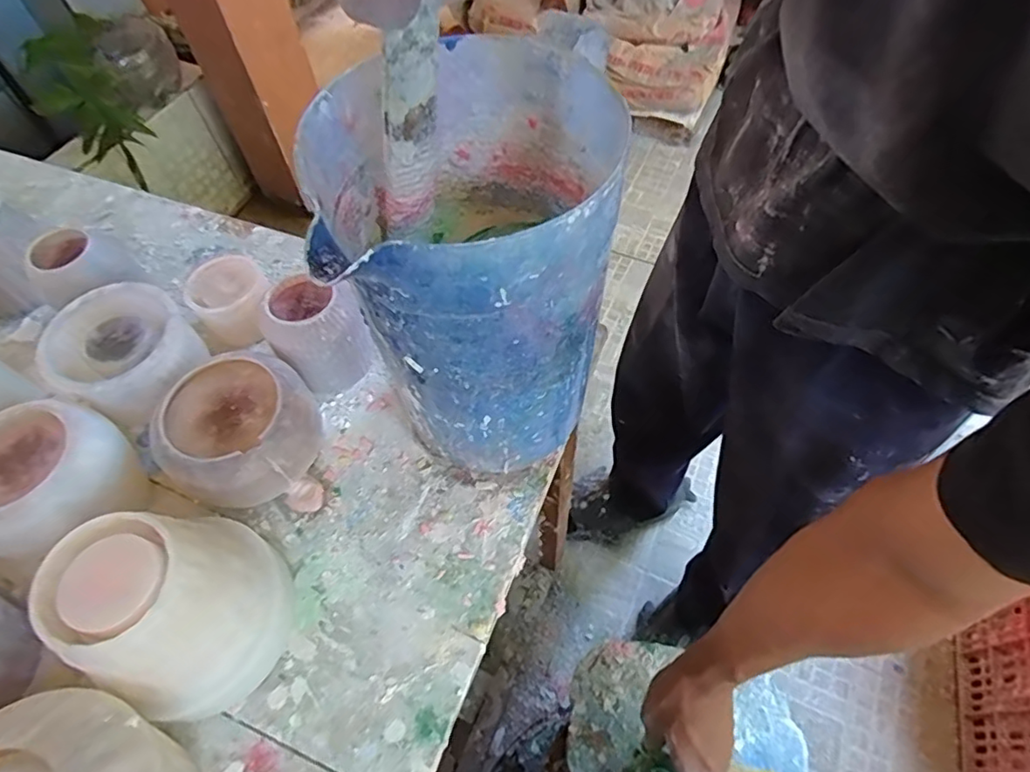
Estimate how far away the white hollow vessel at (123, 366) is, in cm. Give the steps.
Edge pixels: (164, 290), (64, 395)
Real size ≈ 11.5 cm
Size in pixels = √((164 - 64)² + (395 - 290)²) = 145 px
Focal length ≈ 560 px
Distance from the camera = focal length · real size / size in pixels = 560 · 11.5 / 145 = 44.4 cm
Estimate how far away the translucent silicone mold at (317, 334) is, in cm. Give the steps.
Edge pixels: (292, 276), (339, 393)
Real size ≈ 10.3 cm
Size in pixels = √((339 - 292)² + (393 - 276)²) = 126 px
Distance from the camera = focal length · real size / size in pixels = 560 · 10.3 / 126 = 45.8 cm
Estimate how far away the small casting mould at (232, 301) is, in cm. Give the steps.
Edge pixels: (227, 254), (226, 347)
Real size ≈ 8.3 cm
Size in pixels = √((227 - 226)² + (347 - 254)²) = 93 px
Distance from the camera = focal length · real size / size in pixels = 560 · 8.3 / 93 = 50.0 cm
